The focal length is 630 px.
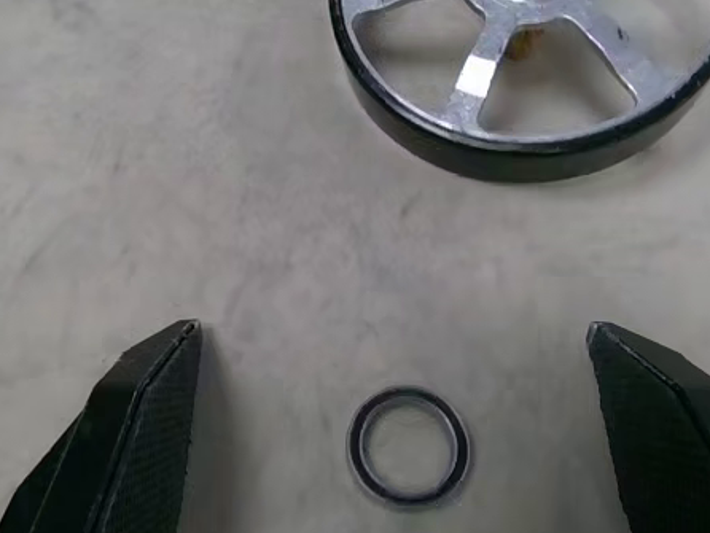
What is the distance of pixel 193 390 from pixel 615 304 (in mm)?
75

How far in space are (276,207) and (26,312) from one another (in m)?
0.05

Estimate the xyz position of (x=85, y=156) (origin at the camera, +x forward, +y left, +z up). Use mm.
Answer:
(125, 55, 22)

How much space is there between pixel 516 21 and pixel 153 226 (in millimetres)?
78

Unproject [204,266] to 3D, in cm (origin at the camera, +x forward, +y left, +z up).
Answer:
(11.5, 2.8, 0.0)

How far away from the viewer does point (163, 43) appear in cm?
14.2

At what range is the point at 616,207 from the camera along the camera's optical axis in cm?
12.5

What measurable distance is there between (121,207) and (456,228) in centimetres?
6.4

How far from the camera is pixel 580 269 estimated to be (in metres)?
0.12

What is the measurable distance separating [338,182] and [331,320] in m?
0.03

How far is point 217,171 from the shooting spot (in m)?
0.12

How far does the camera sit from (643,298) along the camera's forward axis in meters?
0.12

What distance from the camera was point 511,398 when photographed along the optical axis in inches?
4.17

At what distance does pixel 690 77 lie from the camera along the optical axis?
4.30 inches

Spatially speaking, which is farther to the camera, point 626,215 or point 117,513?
point 626,215

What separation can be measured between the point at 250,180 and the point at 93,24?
61 millimetres

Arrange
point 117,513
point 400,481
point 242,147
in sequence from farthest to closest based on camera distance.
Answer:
point 242,147
point 400,481
point 117,513

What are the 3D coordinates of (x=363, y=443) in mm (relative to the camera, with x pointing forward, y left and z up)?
(101, -1, -28)

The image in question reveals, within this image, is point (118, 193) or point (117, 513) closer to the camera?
point (117, 513)

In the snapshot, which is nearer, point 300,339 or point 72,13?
point 300,339

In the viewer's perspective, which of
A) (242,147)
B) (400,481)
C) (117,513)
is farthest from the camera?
(242,147)

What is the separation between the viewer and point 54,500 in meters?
0.06

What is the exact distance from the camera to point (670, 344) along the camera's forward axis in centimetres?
11.1
